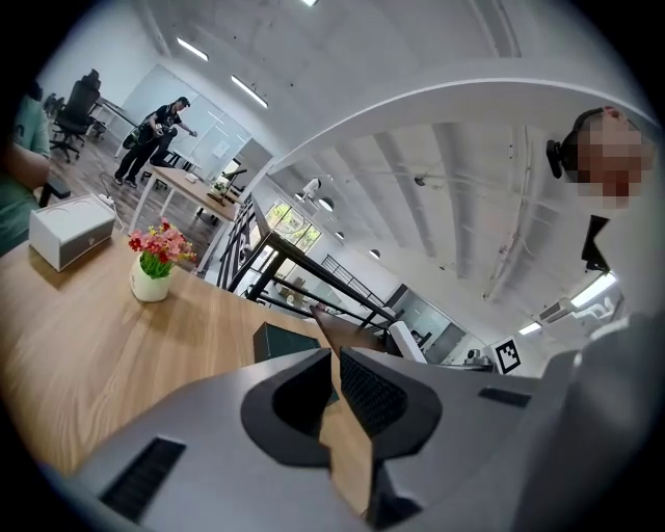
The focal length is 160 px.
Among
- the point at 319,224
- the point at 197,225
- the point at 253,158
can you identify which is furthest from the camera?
the point at 319,224

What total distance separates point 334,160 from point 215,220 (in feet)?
12.33

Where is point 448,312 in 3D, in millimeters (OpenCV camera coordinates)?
(4044, 1556, 4780)

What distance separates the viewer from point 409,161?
2.77 meters

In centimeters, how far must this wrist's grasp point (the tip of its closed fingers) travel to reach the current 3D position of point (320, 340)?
77.4

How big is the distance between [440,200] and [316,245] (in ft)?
17.66

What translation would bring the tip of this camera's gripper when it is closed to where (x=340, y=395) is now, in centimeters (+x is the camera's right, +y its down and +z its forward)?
(1.4, 43.8, 40.1)

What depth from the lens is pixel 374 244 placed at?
7064mm

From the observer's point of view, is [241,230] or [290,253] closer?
[290,253]

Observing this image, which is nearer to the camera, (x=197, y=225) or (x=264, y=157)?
(x=197, y=225)

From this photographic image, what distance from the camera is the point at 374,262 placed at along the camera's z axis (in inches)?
275.58

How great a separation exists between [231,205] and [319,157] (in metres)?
4.05

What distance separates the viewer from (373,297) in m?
6.72

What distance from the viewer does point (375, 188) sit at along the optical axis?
169.08 inches

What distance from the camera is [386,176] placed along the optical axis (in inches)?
140.25

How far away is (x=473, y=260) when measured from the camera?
348.1 cm

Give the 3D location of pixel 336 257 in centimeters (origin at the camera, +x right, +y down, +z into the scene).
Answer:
(6.8, -53.9, 733.9)

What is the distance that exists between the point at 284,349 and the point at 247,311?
247mm

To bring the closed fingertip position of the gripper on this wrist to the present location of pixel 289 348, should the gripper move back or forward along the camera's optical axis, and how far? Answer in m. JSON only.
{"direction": "forward", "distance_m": 0.357}

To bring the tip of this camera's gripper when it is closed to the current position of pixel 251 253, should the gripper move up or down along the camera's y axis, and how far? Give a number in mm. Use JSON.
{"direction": "up", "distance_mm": 151}

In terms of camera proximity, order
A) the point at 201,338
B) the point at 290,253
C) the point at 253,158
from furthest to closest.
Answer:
the point at 253,158 → the point at 290,253 → the point at 201,338

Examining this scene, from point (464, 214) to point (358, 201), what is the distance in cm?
366.1

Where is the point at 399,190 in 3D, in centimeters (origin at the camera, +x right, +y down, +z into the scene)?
(169.6, -204.7, 369.6)

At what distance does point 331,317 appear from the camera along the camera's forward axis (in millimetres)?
1294

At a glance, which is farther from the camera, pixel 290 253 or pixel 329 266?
pixel 329 266

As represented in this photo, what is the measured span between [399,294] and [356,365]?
717.0 cm

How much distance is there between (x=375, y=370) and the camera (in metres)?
0.07
